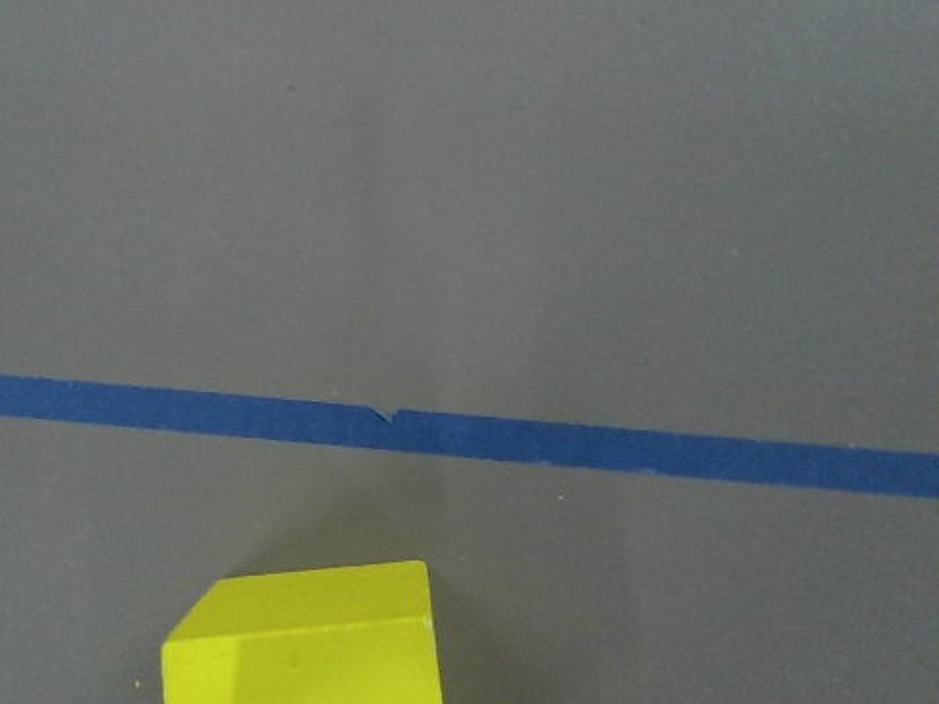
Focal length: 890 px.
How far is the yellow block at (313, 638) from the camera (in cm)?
16.2
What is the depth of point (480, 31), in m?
0.219
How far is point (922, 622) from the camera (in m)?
0.197
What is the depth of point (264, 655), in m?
0.158
